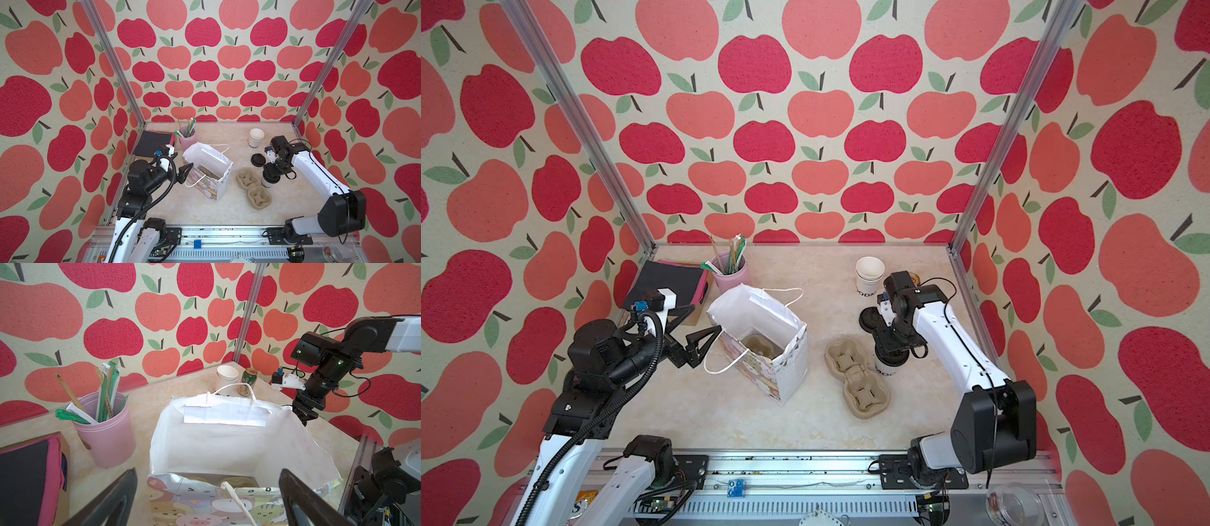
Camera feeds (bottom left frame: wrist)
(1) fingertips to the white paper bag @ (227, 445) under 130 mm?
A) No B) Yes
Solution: A
